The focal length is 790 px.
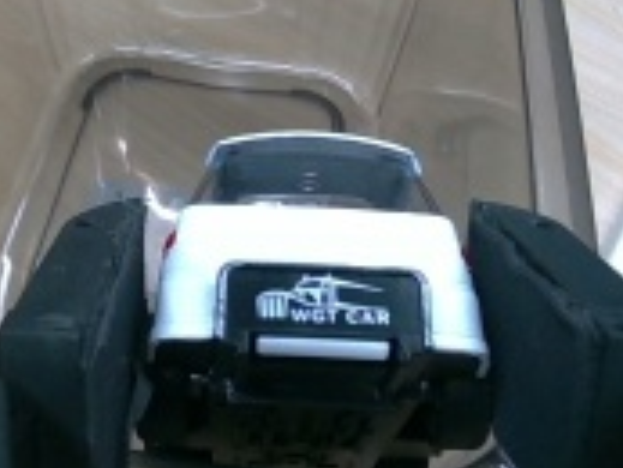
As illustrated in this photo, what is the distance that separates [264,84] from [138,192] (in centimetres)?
7.4

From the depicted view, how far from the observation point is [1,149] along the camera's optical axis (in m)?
0.26

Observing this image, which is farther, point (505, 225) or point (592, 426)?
point (505, 225)

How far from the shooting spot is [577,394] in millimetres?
74

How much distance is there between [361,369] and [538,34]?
0.10m

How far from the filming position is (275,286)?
8.6 centimetres

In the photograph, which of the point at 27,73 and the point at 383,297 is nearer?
the point at 383,297

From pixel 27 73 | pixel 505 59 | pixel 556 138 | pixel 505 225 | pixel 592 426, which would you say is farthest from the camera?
pixel 27 73

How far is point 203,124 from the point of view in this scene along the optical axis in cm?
30.5

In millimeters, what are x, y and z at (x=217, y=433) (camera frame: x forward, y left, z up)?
(87, 11, -22)

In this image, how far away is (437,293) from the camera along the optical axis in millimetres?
90

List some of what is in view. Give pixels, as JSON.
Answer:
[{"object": "clear smoky plastic bin", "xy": [23, 12]}]

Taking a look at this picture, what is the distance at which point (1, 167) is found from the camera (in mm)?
266

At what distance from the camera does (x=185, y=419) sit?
86 millimetres

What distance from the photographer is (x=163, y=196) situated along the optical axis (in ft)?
0.93

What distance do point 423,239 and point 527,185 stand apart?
0.167 ft

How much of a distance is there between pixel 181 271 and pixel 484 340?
35 mm

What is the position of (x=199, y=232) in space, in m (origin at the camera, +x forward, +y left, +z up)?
(0.093, 0.013, 0.000)
